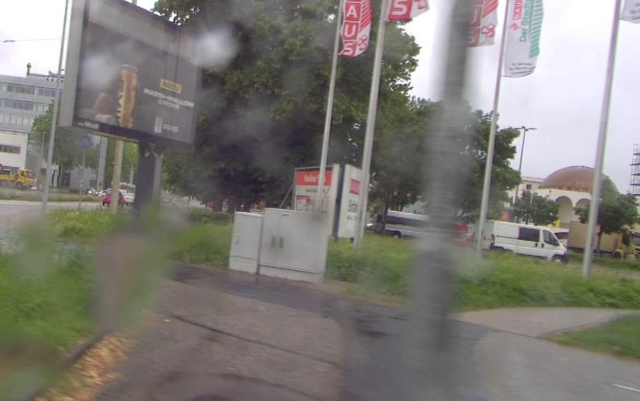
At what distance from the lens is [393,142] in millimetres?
34704

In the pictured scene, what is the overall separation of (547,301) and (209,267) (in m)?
6.86

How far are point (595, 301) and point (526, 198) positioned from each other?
46.8 m

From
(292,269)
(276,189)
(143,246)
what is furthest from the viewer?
(276,189)

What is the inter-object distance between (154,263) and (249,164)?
3113cm

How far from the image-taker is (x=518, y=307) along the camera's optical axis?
1125cm

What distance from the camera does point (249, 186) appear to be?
42193 millimetres

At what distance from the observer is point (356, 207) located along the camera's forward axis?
1706 cm

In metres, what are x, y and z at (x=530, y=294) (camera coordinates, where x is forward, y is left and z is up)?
(11.85, -4.11, -1.82)

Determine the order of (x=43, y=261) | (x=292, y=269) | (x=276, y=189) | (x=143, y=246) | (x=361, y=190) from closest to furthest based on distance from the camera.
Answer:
(x=43, y=261)
(x=292, y=269)
(x=143, y=246)
(x=361, y=190)
(x=276, y=189)

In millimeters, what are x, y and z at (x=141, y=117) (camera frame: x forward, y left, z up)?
(12636, 4151, 1861)

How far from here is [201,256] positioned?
1171 cm

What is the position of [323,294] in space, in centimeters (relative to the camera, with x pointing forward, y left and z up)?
(973, -4, -155)

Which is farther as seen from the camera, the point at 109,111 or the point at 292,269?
the point at 109,111

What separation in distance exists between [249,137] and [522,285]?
1354 inches

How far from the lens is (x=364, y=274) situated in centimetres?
1221

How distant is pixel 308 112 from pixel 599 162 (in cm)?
2655

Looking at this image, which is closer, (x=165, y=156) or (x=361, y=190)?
(x=165, y=156)

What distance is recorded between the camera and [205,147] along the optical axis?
1618 inches

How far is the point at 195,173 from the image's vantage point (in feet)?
134

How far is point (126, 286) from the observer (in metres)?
5.70

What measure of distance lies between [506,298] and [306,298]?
382cm

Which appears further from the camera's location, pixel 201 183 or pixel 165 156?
pixel 201 183
